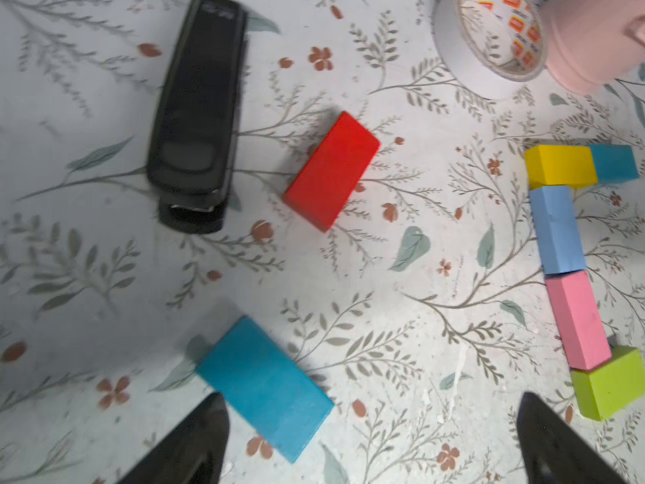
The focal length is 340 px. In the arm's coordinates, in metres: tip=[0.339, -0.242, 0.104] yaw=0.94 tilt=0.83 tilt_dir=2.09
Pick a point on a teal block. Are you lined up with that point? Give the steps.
Teal block: at (270, 391)
Where the gripper would land if it went straight down: (308, 373)
Gap right in the image ≈ -0.017 m
Gap up in the image ≈ -0.007 m
Image right, in the arm's axes = (cos(yaw), sin(yaw)) = (cos(0.94), sin(0.94)) = (0.590, 0.808)
Image up, in the arm's axes = (-sin(yaw), cos(yaw)) = (-0.808, 0.590)
Move = gap right · image right + gap up · image up = -0.017 · (0.590, 0.808) + (-0.007) · (-0.808, 0.590) = (-0.004, -0.018) m
Goal = tip + move = (0.339, -0.242) + (-0.004, -0.018) = (0.335, -0.260) m
Length of the move = √((-0.004)² + (-0.018)²) = 0.018 m
Lined up (within 0.02 m)? 0.018 < 0.02, so yes
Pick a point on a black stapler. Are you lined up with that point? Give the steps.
Black stapler: at (197, 116)
Where the gripper would land if it went straight down: (308, 373)
Gap right in the image ≈ -0.057 m
Gap up in the image ≈ 0.096 m
Image right, in the arm's axes = (cos(yaw), sin(yaw)) = (cos(0.94), sin(0.94)) = (0.590, 0.808)
Image up, in the arm's axes = (-sin(yaw), cos(yaw)) = (-0.808, 0.590)
Move = gap right · image right + gap up · image up = -0.057 · (0.590, 0.808) + 0.096 · (-0.808, 0.590) = (-0.111, 0.011) m
Goal = tip + move = (0.339, -0.242) + (-0.111, 0.011) = (0.228, -0.231) m
Length of the move = √((-0.111)² + 0.011²) = 0.112 m
Lined up (within 0.02 m)? 0.112 ≥ 0.02, so no
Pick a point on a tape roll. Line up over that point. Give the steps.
Tape roll: at (487, 24)
Where the gripper would land if it went straight down: (308, 373)
Gap right in the image ≈ 0.140 m
Gap up in the image ≈ 0.246 m
Image right, in the arm's axes = (cos(yaw), sin(yaw)) = (cos(0.94), sin(0.94)) = (0.590, 0.808)
Image up, in the arm's axes = (-sin(yaw), cos(yaw)) = (-0.808, 0.590)
Move = gap right · image right + gap up · image up = 0.140 · (0.590, 0.808) + 0.246 · (-0.808, 0.590) = (-0.116, 0.258) m
Goal = tip + move = (0.339, -0.242) + (-0.116, 0.258) = (0.223, 0.016) m
Length of the move = √((-0.116)² + 0.258²) = 0.283 m
Lined up to begin with (within 0.02 m)? 0.283 ≥ 0.02, so no
